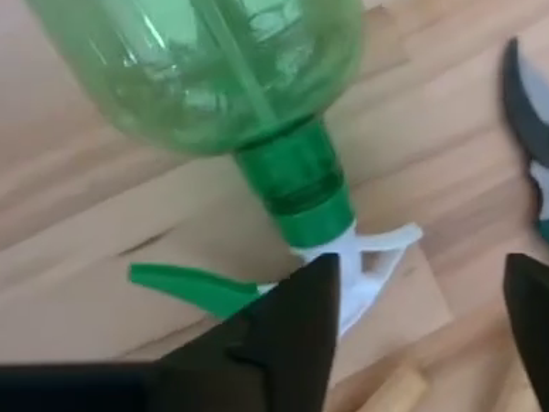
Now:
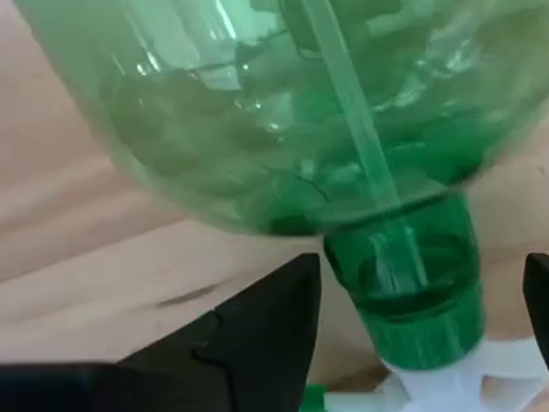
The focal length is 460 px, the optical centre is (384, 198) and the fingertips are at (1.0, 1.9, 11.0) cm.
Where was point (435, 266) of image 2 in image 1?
[309, 169]
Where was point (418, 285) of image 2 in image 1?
[300, 183]
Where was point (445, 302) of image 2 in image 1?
[322, 195]
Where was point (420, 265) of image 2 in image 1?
[299, 168]
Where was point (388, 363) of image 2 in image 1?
[292, 247]
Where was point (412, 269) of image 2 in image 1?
[295, 172]
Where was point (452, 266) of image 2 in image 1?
[320, 167]
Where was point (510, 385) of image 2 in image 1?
[380, 257]
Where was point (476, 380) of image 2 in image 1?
[356, 255]
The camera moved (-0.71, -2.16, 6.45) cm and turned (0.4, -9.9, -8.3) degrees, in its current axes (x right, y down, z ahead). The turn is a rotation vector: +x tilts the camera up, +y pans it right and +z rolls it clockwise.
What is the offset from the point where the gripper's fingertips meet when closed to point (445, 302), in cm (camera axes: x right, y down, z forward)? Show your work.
Same point in image 1: (322, 195)
Lens distortion: small
Corrected for the turn = (322, 195) rotated by (-0.4, 9.9, 8.3) degrees = (402, 195)
Shift in y = 195 - 302 = -107 px
Pixels from centre = 195 - 198 = -3 px
Depth = (focal length × move down - pixels from centre × move ahead) / shift = (460 × (-2.16) - (-3) × 6.45) / (-107) = (-993.6 - (-19.35)) / (-107) = -974.25 / (-107) = 9.1 cm
Right of the camera = (x - centre x) × depth / focal length = (445 - 384) × 9.1 / 460 = 1.2 cm
Down from the camera = (y - centre y) × depth / focal length = (302 - 198) × 9.1 / 460 = 2.1 cm
Offset = (right, down, depth) - fingertips = (1.2, 2.1, 9.1) - (1.0, 1.9, 11.0) = (0.2, 0.2, -1.9) cm
Would closing now pinch that exact spot? yes
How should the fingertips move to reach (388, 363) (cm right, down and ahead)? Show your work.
Same point in image 1: (292, 247)
Lens distortion: small
Corrected for the turn = (292, 247) rotated by (-0.4, 9.9, 8.3) degrees = (366, 241)
Shift in y = 241 - 363 = -122 px
Pixels from centre = 241 - 198 = 43 px
Depth = (focal length × move down - pixels from centre × move ahead) / shift = (460 × (-2.16) - 43 × 6.45) / (-122) = (-993.6 - 277.35) / (-122) = -1270.95 / (-122) = 10.4 cm
Right of the camera = (x - centre x) × depth / focal length = (388 - 384) × 10.4 / 460 = 0.1 cm
Down from the camera = (y - centre y) × depth / focal length = (363 - 198) × 10.4 / 460 = 3.7 cm
Offset = (right, down, depth) - fingertips = (0.1, 3.7, 10.4) - (1.0, 1.9, 11.0) = (-0.9, 1.8, -0.6) cm
Would closing now pinch that exact spot? maybe
